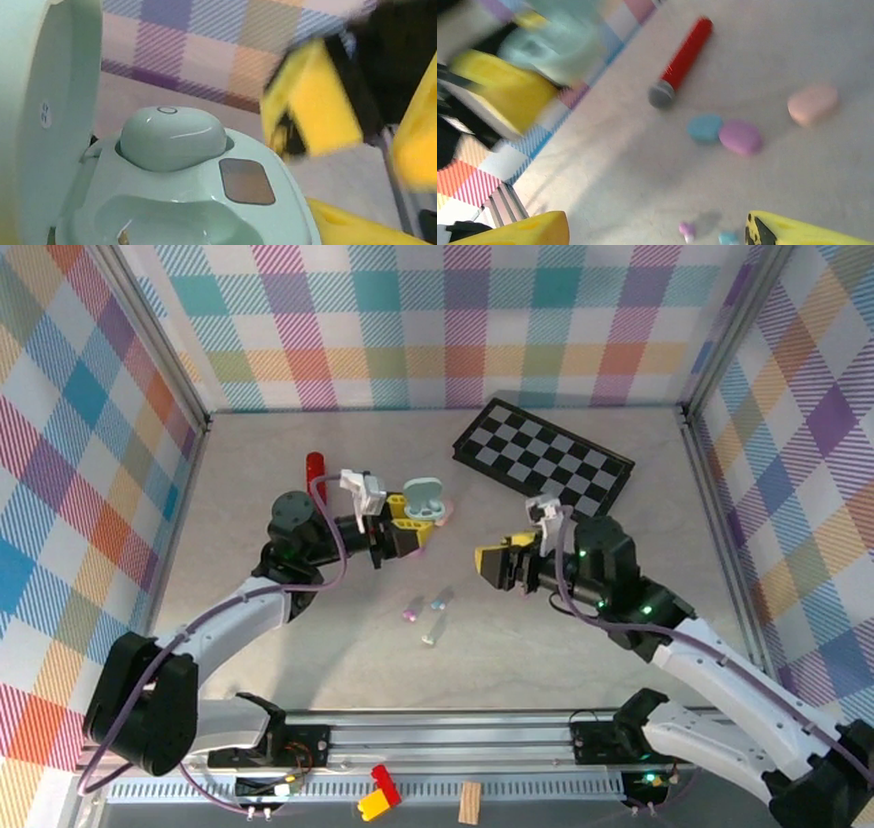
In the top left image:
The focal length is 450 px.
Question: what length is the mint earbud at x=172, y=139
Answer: roughly 0.8 in

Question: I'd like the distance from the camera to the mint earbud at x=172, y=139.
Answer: roughly 3.1 in

